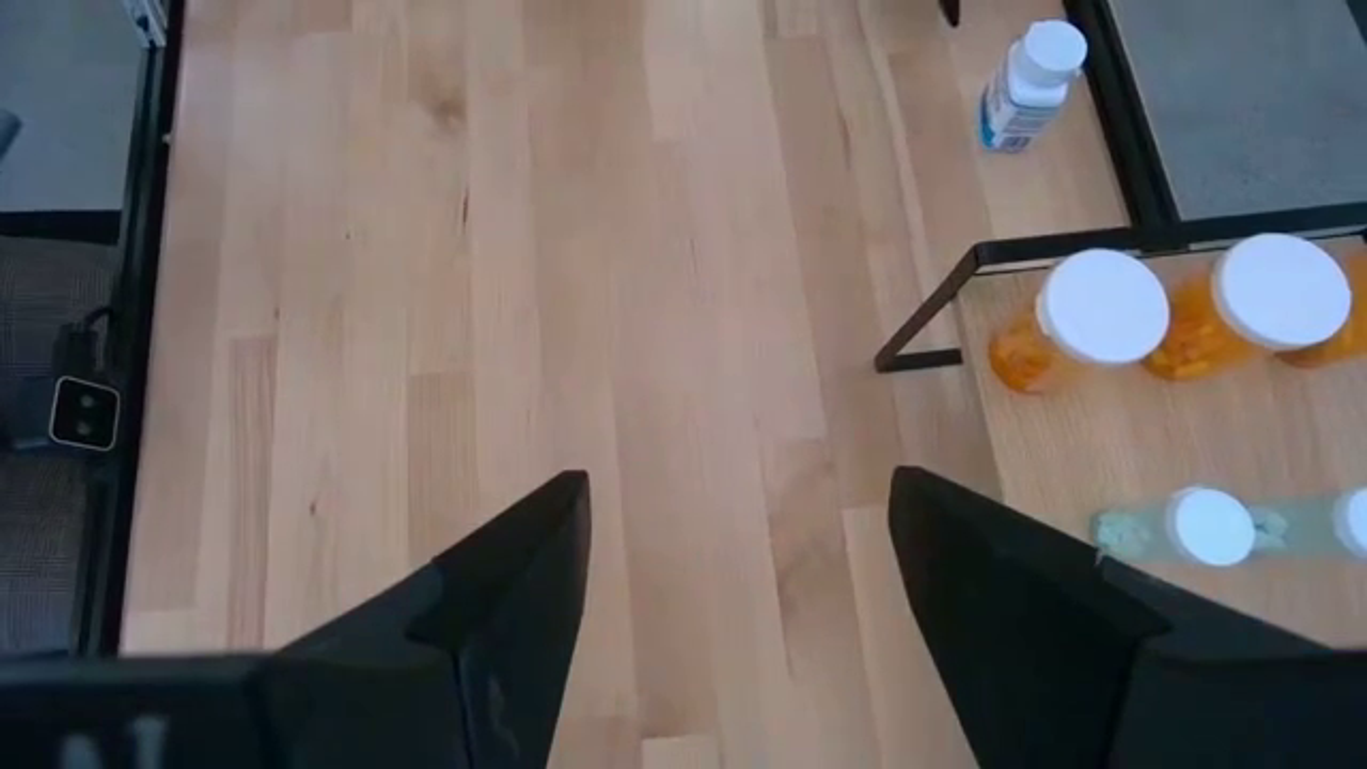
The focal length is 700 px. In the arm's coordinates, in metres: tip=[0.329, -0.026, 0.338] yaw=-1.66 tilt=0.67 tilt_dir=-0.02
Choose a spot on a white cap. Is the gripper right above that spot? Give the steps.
White cap: pixel (1284, 295)
Spot straight below the gripper: (728, 581)
Error right in the picture ≈ 0.205 m
Error up in the picture ≈ 0.094 m
Picture right, in the arm's axes = (cos(yaw), sin(yaw)) = (cos(-1.66), sin(-1.66)) = (-0.089, -0.996)
Picture up, in the arm's axes = (-sin(yaw), cos(yaw)) = (0.996, -0.089)
Move = error right · picture right + error up · picture up = 0.205 · (-0.089, -0.996) + 0.094 · (0.996, -0.089) = (0.075, -0.213) m
Target = tip + move = (0.329, -0.026) + (0.075, -0.213) = (0.404, -0.239) m
Distance to move = √(0.075² + (-0.213)²) = 0.226 m
Lined up (within 0.02 m)? 0.226 ≥ 0.02, so no
